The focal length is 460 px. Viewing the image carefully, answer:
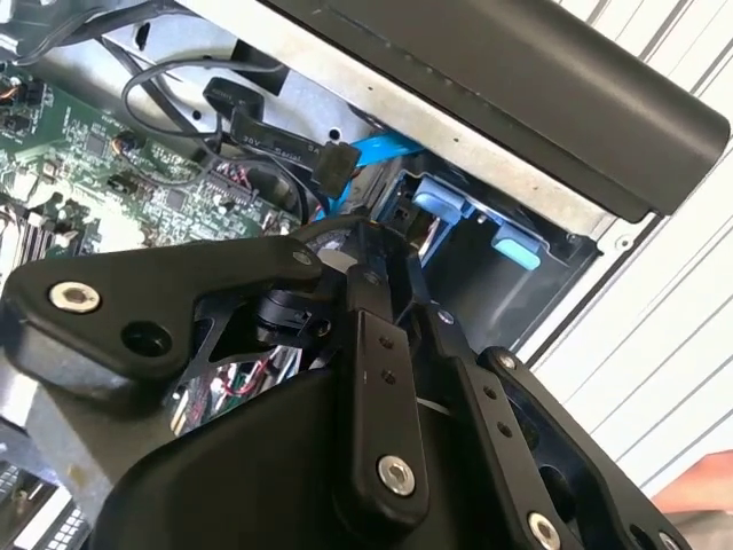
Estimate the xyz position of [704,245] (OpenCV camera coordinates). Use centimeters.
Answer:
(22.8, -1.8, 30.1)

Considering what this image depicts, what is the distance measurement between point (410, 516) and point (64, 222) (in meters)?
0.338

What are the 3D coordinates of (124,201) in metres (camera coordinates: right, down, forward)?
(-0.164, -0.049, 0.306)

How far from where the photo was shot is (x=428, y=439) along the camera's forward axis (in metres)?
0.085

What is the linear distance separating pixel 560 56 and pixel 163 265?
113 mm

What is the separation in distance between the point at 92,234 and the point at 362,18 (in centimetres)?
28.0

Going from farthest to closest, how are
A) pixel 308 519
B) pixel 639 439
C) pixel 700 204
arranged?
pixel 639 439 → pixel 700 204 → pixel 308 519

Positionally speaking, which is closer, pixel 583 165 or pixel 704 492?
pixel 583 165

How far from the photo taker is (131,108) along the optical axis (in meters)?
0.291

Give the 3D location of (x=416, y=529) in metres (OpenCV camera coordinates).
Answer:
(0.008, 0.038, 0.066)

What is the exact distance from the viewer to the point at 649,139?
0.125 metres

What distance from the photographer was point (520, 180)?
132 mm

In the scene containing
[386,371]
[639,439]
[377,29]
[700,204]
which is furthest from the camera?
[639,439]

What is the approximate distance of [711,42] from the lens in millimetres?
250

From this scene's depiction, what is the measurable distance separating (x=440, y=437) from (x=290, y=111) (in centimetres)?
15.9

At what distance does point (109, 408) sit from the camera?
2.62 inches

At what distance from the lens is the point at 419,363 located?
0.115 m

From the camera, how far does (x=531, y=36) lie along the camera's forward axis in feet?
0.392

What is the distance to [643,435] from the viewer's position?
0.370m

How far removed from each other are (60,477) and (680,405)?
1.374 ft

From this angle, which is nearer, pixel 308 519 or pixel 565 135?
pixel 308 519

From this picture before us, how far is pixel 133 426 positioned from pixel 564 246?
0.137m
